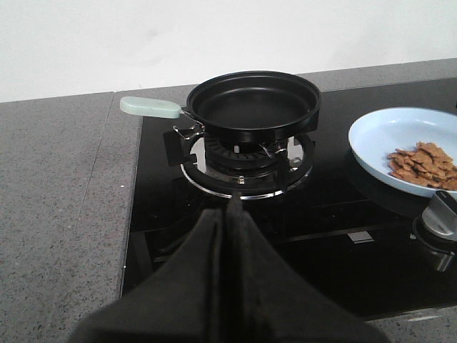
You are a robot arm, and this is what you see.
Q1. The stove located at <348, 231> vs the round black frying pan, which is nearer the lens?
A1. The stove

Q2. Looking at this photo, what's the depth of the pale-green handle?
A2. 0.364 meters

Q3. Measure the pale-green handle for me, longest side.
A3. 0.063 meters

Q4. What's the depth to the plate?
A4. 0.503 meters

